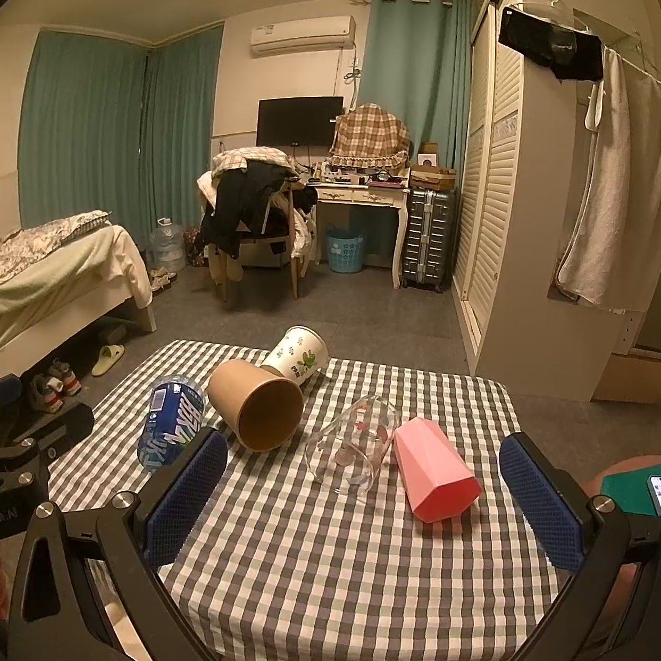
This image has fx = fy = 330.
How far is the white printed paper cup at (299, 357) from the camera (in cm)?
43.6
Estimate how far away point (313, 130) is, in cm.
222.6
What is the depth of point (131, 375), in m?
0.424
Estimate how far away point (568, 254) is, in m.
0.966
